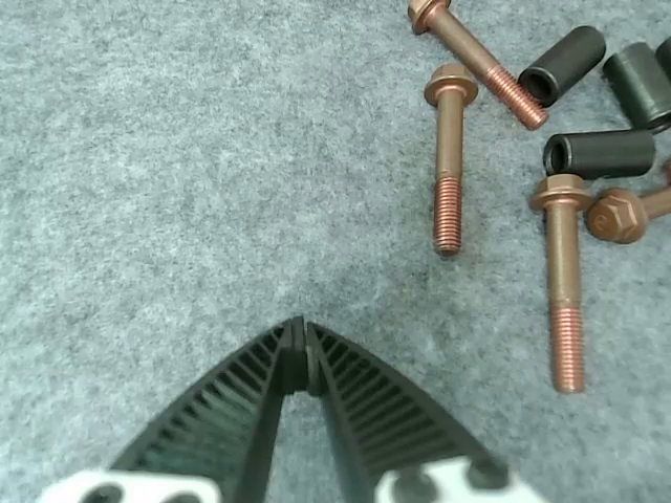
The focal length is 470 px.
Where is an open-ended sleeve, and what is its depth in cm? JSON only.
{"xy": [600, 154], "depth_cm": 17.2}
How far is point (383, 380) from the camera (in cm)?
10.5
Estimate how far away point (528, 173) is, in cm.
18.6
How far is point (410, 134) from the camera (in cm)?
19.0
